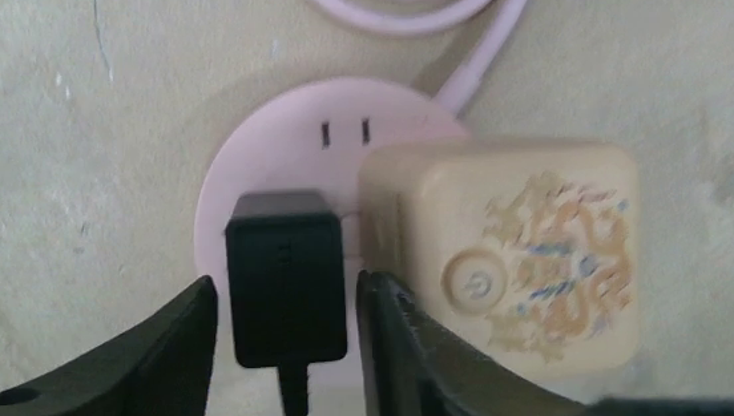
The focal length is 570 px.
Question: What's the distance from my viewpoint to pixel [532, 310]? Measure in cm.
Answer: 13.3 cm

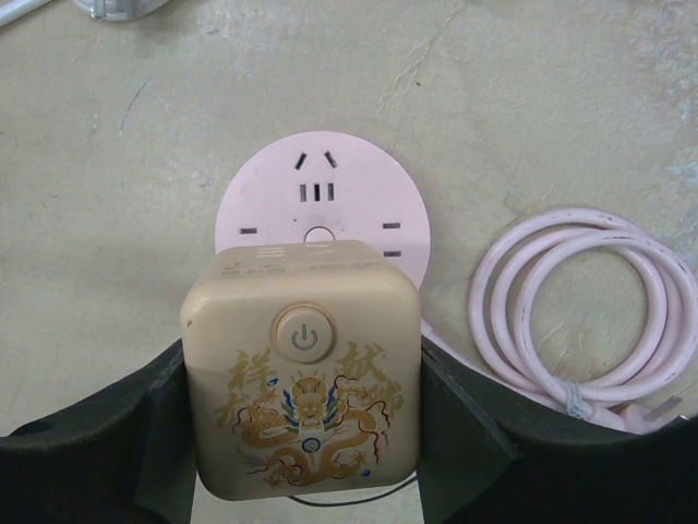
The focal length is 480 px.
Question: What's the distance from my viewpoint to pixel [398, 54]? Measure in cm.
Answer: 23.5 cm

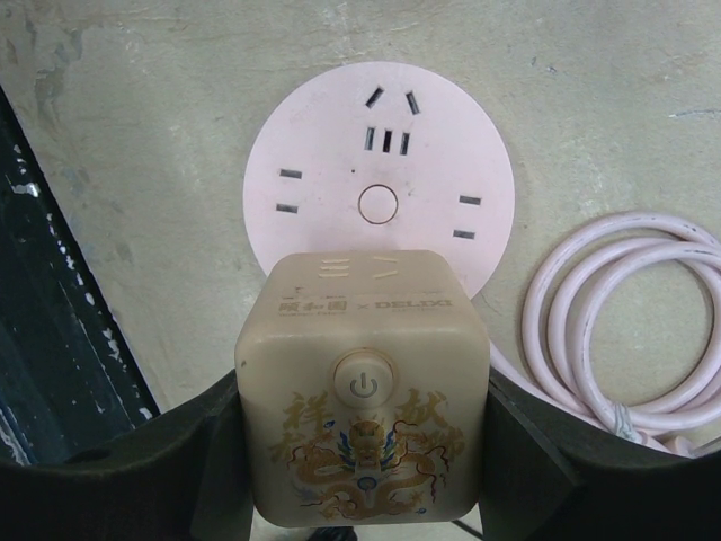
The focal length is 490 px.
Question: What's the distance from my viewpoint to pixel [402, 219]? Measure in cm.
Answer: 18.1 cm

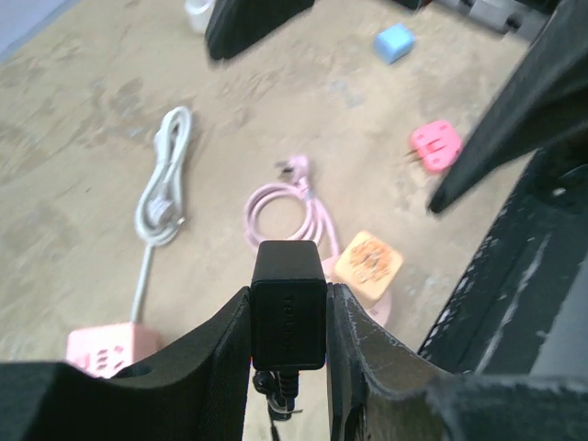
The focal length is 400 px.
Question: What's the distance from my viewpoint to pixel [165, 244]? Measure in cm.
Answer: 49.1 cm

